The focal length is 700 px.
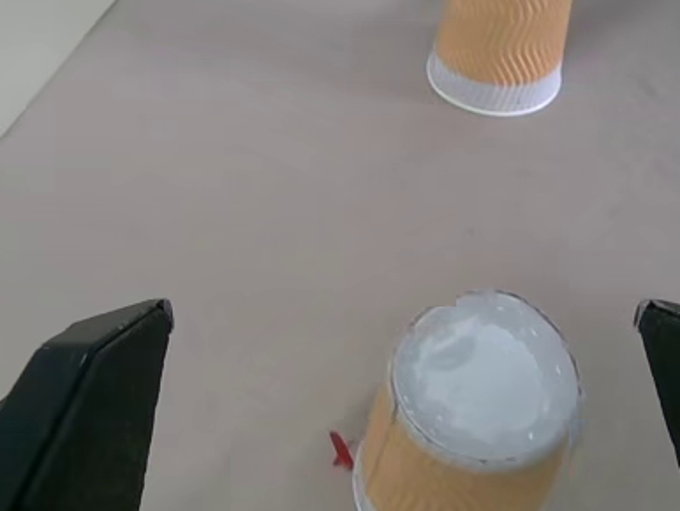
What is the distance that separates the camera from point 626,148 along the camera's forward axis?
353 mm

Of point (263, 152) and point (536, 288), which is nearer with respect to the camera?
point (536, 288)

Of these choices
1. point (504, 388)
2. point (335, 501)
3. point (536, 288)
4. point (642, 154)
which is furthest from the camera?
point (642, 154)

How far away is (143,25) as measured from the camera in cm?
42.1

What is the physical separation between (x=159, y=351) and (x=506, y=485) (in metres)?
0.117

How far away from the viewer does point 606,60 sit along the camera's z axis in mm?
394

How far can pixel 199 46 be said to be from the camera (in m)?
0.408

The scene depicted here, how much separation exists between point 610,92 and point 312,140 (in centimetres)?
16.4

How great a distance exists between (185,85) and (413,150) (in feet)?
0.434

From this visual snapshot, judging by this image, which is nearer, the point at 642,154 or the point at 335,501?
the point at 335,501

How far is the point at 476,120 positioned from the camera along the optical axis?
0.366 m

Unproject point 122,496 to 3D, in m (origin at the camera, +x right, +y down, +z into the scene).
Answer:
(-0.026, 0.028, 0.081)

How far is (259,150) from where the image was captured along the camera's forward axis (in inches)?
13.98

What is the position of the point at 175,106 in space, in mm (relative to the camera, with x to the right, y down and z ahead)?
(-88, -80, 376)

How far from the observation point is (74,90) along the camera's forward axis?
15.24 inches

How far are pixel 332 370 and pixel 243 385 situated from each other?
35 mm

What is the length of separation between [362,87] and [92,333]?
0.320 meters

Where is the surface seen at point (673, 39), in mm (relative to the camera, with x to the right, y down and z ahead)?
(193, -125, 406)

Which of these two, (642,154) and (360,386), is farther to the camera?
(642,154)

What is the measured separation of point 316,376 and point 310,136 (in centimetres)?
13.7

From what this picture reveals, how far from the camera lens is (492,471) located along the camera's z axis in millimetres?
173

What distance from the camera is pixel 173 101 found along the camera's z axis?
0.379 metres

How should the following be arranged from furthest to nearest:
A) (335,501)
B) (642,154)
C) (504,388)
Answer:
(642,154), (335,501), (504,388)
